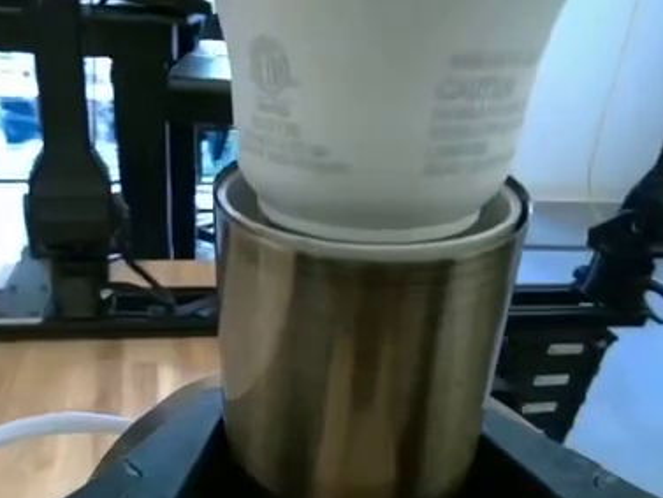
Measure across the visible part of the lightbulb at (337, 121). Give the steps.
True size ≈ 3.1 cm
Edge pixels: (236, 121), (523, 121)
Size in the image = 523 − 236 = 287 px
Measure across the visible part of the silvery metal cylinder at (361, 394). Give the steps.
True size ≈ 3.5 cm
Edge pixels: (223, 388), (482, 400)
Size in the image = √((482 − 223)² + (400 − 388)²) = 259 px
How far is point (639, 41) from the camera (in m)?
2.587
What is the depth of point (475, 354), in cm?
7.0
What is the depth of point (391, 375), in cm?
6.6
